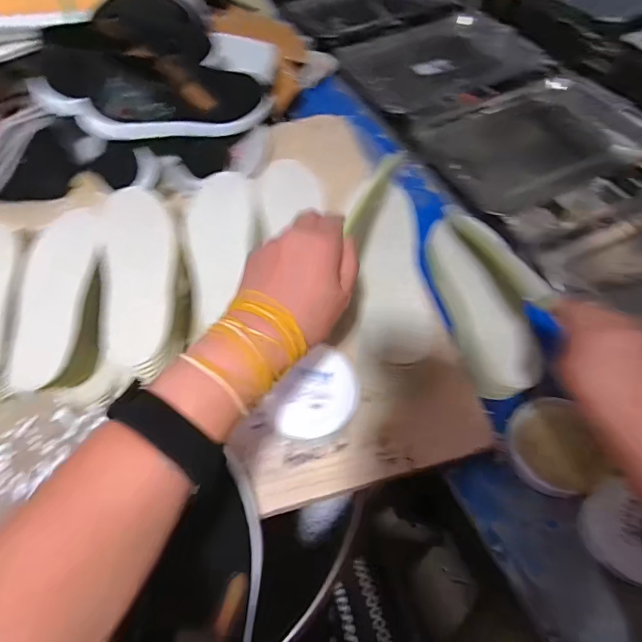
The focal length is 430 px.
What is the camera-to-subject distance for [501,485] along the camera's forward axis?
479mm

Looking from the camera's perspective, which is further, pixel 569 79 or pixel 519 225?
pixel 569 79

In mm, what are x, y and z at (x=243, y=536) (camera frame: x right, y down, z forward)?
(-74, 205, 410)

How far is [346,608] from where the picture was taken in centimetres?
50.6

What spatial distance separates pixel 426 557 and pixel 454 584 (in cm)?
7.3

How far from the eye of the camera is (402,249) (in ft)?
1.682

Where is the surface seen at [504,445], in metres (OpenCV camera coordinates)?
(0.211, 0.143, 0.493)

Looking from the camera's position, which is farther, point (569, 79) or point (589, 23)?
point (589, 23)

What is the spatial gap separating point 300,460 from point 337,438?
47mm

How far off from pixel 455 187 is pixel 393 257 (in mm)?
320

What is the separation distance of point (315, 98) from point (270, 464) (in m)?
0.795

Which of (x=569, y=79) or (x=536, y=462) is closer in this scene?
(x=536, y=462)

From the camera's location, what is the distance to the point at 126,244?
20.51 inches

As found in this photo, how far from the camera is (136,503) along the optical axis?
0.206m

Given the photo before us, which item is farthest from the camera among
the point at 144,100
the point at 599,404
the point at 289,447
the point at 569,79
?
the point at 569,79

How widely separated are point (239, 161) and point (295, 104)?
1.112 feet

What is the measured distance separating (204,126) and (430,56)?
57.6cm

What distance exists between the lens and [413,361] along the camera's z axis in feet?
1.450

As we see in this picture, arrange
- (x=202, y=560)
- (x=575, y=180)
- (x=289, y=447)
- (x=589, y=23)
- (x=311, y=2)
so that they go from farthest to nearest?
(x=311, y=2) > (x=589, y=23) > (x=575, y=180) > (x=289, y=447) > (x=202, y=560)

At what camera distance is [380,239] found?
52.7 cm

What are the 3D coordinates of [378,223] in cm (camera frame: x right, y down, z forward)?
(7.2, -12.3, 54.2)

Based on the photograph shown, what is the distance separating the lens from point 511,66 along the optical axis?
0.868 meters

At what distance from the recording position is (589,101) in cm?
79.3
